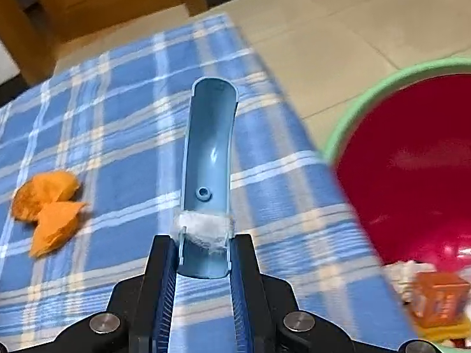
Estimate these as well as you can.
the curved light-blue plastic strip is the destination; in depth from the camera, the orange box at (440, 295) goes closer
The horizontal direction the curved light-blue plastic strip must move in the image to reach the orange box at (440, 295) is right.
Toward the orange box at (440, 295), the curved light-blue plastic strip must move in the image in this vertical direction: down.
